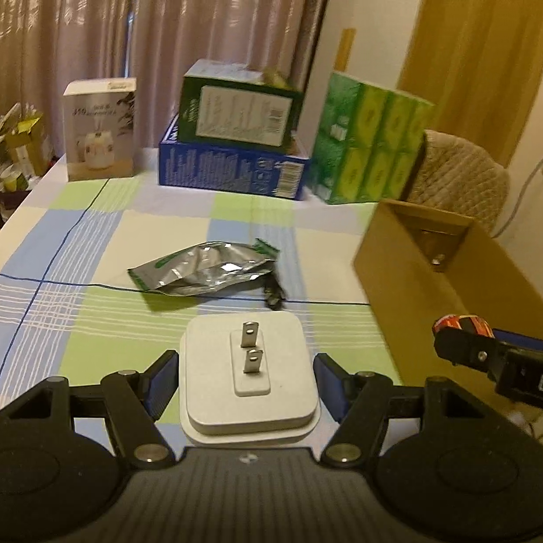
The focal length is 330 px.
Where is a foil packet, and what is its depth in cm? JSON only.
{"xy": [206, 267], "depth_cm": 41.0}
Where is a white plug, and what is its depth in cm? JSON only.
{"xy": [248, 386], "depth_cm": 12.1}
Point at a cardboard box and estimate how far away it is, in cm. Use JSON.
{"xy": [196, 165], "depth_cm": 57.3}
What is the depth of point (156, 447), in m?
0.062
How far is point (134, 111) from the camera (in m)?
0.511
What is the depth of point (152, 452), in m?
0.060
